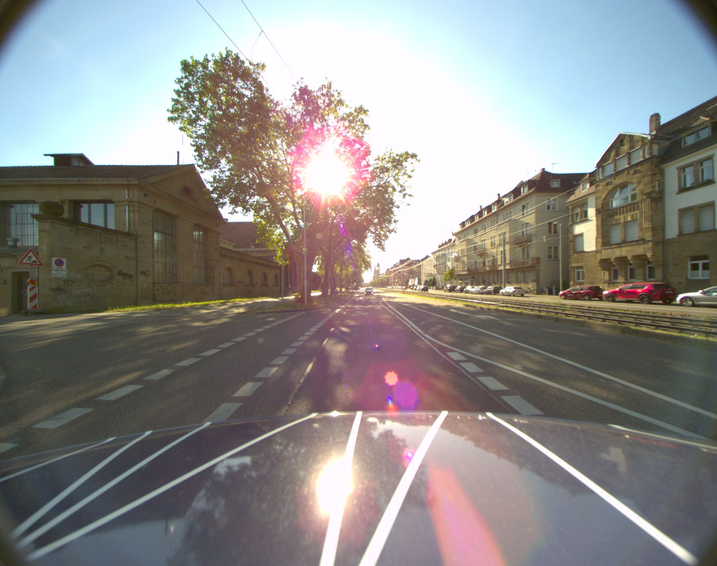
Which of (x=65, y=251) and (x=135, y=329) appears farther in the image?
(x=65, y=251)

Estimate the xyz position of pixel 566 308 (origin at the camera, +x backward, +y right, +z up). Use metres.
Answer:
(-16.97, 13.92, -1.51)

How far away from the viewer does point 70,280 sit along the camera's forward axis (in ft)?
40.2

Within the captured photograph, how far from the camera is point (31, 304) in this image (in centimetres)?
1102

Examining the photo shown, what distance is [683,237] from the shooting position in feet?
67.6

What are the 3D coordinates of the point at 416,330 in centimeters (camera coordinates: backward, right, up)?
(-860, 194, -154)

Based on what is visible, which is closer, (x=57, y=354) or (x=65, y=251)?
(x=57, y=354)

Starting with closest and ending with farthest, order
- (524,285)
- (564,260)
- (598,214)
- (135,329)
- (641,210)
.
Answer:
(135,329), (641,210), (598,214), (564,260), (524,285)

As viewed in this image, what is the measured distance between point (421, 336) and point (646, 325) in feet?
30.3

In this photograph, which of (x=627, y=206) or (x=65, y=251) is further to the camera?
(x=627, y=206)

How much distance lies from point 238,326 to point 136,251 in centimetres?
1156

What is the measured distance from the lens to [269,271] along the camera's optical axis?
129ft

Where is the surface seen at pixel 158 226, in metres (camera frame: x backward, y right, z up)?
(-17.85, -14.31, 4.21)

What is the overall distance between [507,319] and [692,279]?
22548 mm

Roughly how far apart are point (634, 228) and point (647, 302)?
873 cm

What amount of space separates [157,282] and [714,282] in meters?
40.8

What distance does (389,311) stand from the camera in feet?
52.4

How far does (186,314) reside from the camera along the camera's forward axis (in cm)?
1309

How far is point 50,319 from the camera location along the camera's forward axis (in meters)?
10.7

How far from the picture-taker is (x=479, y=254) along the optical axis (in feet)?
179

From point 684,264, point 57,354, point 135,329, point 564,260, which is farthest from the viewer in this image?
point 564,260

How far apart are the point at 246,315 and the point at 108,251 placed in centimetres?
894

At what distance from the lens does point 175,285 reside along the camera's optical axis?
1892cm
